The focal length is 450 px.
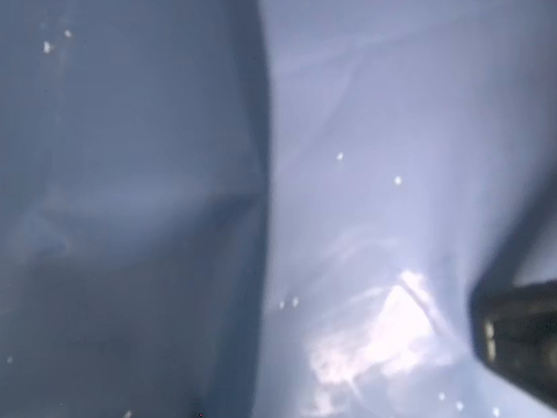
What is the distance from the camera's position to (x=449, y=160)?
92 millimetres

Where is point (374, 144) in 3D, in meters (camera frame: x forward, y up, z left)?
(0.088, 0.012, -0.017)

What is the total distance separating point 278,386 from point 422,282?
3.6 centimetres

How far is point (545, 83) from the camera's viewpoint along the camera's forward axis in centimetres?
9.4

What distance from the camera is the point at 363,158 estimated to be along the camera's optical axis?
88 millimetres

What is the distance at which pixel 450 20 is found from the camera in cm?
8.7

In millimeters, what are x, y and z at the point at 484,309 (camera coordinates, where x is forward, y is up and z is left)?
(99, -19, -40)

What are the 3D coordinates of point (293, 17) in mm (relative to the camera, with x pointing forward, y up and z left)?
(82, 33, -2)

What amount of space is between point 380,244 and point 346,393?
0.031 meters

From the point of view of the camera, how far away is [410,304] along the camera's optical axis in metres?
0.098

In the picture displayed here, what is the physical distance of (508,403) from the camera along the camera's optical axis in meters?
0.106

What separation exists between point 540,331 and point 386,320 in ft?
0.090

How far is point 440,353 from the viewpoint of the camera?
10.2cm

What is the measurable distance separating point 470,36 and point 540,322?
0.052m

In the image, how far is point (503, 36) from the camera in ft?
0.297

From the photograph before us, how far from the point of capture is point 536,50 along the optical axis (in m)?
0.093

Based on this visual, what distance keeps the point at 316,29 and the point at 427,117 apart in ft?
0.086

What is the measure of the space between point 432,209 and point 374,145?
17 millimetres
